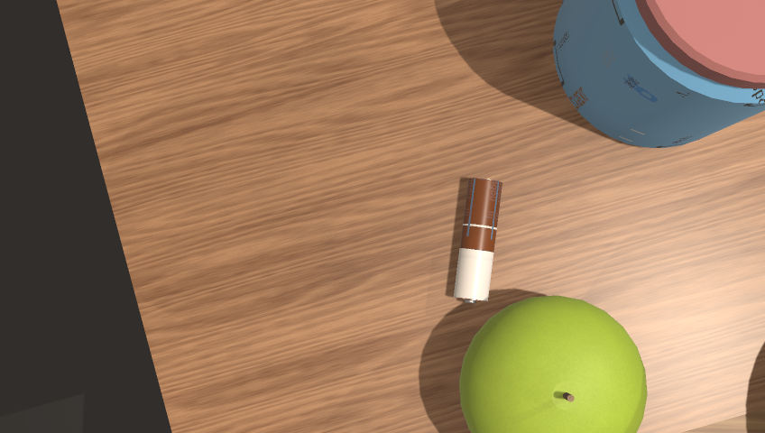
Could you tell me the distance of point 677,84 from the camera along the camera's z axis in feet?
1.28

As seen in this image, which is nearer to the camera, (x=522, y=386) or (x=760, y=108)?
(x=760, y=108)

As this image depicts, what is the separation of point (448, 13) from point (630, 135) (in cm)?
9.3

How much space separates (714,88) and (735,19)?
25 millimetres

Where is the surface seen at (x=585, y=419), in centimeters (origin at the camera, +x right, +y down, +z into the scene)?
(7.4, 7.4, 44.7)

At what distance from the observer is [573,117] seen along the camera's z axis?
52.0cm

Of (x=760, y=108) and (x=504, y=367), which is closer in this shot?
(x=760, y=108)

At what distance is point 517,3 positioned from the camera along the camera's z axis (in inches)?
20.56

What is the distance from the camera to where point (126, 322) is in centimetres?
123.8

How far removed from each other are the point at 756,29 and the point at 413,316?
7.92 inches

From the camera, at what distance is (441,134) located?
0.52 metres

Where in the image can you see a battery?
(477, 240)

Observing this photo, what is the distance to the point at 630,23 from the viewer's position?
388mm

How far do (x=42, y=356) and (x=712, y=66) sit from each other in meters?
0.99

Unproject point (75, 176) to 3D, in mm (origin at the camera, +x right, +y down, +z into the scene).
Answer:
(-312, -41, 1246)

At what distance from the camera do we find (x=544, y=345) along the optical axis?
0.45 metres

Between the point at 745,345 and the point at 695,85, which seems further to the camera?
the point at 745,345

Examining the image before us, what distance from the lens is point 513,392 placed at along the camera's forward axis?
45.0cm
